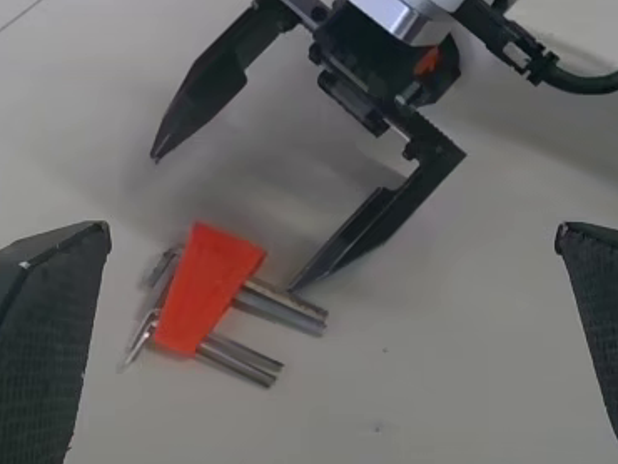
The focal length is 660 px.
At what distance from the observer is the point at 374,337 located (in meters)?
0.28

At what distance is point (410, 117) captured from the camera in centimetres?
24.0

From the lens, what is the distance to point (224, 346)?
0.884 feet

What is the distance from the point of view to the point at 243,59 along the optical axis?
26.3cm

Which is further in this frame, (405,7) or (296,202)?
(296,202)

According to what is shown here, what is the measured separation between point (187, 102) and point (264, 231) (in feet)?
0.21

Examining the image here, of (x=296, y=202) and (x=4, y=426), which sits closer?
(x=4, y=426)

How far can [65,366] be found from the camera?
0.08m

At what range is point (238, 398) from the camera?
269mm

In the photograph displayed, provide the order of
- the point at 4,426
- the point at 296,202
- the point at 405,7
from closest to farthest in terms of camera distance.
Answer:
the point at 4,426 → the point at 405,7 → the point at 296,202

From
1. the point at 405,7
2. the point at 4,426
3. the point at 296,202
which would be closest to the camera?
the point at 4,426

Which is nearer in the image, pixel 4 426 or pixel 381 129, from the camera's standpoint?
pixel 4 426

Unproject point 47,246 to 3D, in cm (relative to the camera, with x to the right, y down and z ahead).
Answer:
(-3.3, 0.2, 8.3)

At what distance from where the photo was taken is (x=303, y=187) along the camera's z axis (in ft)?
0.97

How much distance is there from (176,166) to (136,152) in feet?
0.07

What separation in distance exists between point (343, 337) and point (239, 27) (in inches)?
5.25

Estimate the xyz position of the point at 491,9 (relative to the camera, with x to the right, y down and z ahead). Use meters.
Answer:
(0.060, -0.073, 0.213)

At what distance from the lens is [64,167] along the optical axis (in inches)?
11.72

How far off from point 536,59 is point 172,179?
0.525 ft

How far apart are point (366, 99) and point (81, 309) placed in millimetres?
168

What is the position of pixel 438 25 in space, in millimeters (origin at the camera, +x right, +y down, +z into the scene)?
(42, -68, 214)

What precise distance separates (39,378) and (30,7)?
0.32 meters

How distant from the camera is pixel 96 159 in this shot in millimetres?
299
